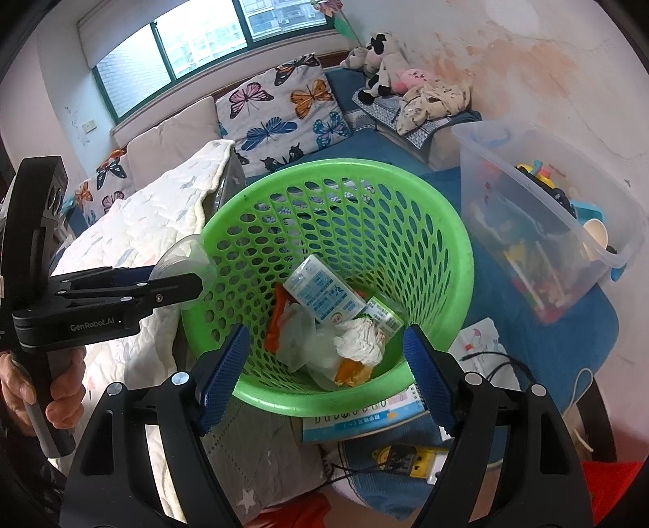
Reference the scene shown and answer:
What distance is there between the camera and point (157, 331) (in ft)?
0.626

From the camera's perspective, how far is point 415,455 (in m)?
0.268

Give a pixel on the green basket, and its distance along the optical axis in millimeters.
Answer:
[458, 228], 192 millimeters

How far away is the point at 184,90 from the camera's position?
1.360 m

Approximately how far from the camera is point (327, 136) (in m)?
1.081

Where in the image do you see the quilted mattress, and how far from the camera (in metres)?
(134, 228), 0.368 metres

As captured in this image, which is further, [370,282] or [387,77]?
[387,77]

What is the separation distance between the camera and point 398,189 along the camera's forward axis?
259 millimetres

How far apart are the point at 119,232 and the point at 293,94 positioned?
3.105 feet

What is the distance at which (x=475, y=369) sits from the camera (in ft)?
1.157

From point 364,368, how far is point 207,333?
18.1cm

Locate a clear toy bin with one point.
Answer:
(527,211)

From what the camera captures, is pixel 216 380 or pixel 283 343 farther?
pixel 283 343

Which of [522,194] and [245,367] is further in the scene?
[522,194]

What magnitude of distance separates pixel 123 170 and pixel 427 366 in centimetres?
155.4

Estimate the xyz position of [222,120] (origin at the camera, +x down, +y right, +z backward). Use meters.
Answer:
(-0.664, -0.493, -0.972)

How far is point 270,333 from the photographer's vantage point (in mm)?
329

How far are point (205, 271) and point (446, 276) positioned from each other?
0.201 meters

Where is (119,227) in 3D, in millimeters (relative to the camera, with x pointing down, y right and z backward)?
(-75, -458, -408)

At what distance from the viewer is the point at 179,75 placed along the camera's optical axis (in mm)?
1350
